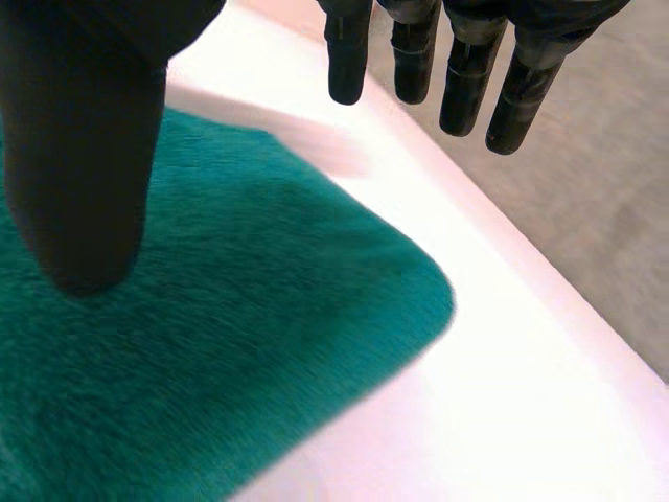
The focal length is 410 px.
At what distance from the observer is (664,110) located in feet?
1.673

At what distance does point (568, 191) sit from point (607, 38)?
208 millimetres

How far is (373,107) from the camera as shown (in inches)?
26.11

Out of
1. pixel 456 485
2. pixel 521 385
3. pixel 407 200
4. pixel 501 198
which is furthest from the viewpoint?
pixel 501 198

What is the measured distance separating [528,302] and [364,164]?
23.1 centimetres

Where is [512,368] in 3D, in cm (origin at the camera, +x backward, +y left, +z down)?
(-32.3, -14.4, 9.6)

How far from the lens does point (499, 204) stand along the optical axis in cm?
65.4

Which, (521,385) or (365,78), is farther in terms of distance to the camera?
(365,78)

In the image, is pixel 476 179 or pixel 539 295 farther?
pixel 476 179

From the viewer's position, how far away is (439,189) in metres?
0.548

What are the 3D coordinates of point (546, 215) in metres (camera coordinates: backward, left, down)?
(-0.608, -0.320, -0.047)

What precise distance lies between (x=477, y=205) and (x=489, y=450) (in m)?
0.414

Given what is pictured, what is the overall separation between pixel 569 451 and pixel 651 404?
22.8 cm

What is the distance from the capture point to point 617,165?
54.5 cm

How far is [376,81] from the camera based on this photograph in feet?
2.677

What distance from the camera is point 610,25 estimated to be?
1.789 feet

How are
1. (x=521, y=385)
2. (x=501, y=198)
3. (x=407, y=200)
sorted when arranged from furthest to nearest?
(x=501, y=198) → (x=407, y=200) → (x=521, y=385)

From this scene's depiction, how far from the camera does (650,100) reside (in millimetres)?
519

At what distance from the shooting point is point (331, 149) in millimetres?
442

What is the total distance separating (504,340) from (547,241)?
12.78 inches

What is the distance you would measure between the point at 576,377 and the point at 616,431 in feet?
0.163

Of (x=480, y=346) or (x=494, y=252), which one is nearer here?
(x=480, y=346)

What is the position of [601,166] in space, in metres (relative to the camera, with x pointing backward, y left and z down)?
(-0.558, -0.370, -0.110)
